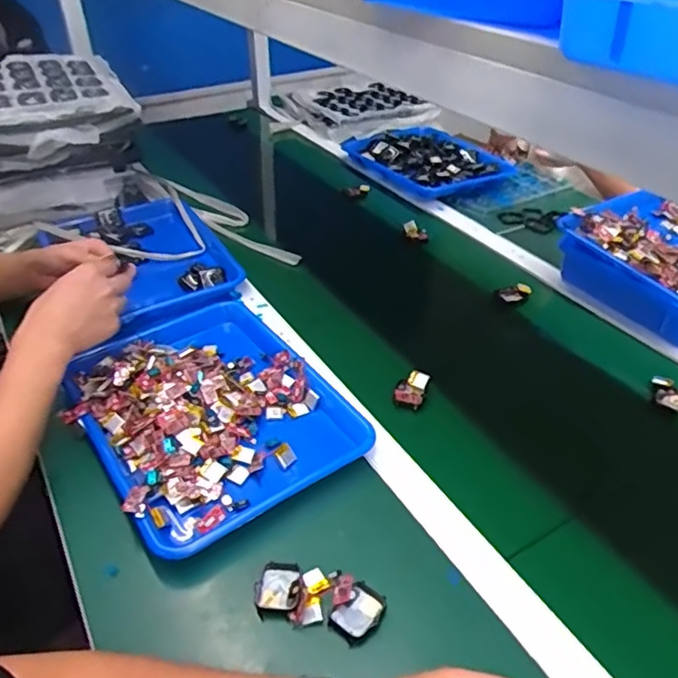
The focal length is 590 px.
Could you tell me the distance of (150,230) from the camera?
1.012 meters

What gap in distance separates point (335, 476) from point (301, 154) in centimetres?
110.3

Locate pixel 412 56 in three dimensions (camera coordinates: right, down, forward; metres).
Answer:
(0.051, -0.195, 0.405)

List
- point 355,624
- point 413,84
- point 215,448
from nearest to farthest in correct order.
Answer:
point 413,84
point 355,624
point 215,448

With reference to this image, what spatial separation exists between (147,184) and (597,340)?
86.1cm

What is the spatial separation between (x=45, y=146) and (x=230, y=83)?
1.376m

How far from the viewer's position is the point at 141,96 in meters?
2.139

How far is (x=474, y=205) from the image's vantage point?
1125 mm

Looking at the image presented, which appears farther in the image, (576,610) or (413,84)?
(576,610)

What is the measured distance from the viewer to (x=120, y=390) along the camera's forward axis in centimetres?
65.1

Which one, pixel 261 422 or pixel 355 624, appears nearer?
pixel 355 624

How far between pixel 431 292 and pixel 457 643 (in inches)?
20.82

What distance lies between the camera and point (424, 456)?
2.719 ft

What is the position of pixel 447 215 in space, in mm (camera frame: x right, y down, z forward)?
(197, -224, 1064)

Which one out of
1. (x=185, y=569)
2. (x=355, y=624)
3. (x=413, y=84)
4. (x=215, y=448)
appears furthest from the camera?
(x=215, y=448)

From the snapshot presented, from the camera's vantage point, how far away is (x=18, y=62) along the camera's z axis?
1.065m

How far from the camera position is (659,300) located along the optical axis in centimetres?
76.0

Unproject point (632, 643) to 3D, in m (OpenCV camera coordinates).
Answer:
(0.257, 0.267, 0.515)

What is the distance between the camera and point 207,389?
2.223 ft

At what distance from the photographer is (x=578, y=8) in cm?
27.7

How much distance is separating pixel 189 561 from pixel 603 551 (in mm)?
383

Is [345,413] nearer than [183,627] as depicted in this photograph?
No

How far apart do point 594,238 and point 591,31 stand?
61.5 cm
